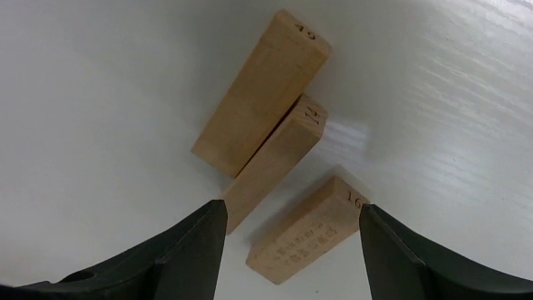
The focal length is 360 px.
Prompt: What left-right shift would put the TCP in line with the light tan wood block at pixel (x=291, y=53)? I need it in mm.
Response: right by 1

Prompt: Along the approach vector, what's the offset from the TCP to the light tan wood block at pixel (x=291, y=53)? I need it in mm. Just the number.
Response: 35

